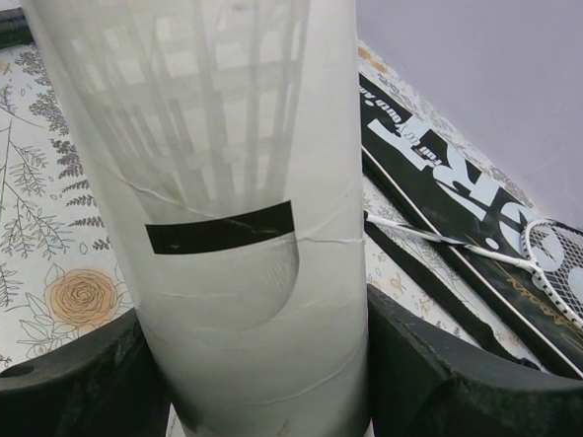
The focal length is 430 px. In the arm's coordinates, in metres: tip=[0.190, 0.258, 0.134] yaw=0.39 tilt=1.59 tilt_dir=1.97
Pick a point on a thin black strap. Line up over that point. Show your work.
Thin black strap: at (480, 330)
Spot straight below the gripper: (186, 413)
Gap right in the picture ≈ 0.247 m
Gap up in the picture ≈ 0.104 m
Picture right, in the arm's axes = (cos(yaw), sin(yaw)) = (cos(0.39), sin(0.39)) = (0.925, 0.380)
Picture up, in the arm's axes = (-sin(yaw), cos(yaw)) = (-0.380, 0.925)
Move = gap right × picture right + gap up × picture up = 0.247 × (0.925, 0.380) + 0.104 × (-0.380, 0.925) = (0.189, 0.190) m
New position = tip + move = (0.190, 0.258) + (0.189, 0.190) = (0.379, 0.448) m
Distance to move = √(0.189² + 0.190²) = 0.268 m
Lined up already (within 0.02 m)? 0.268 ≥ 0.02, so no
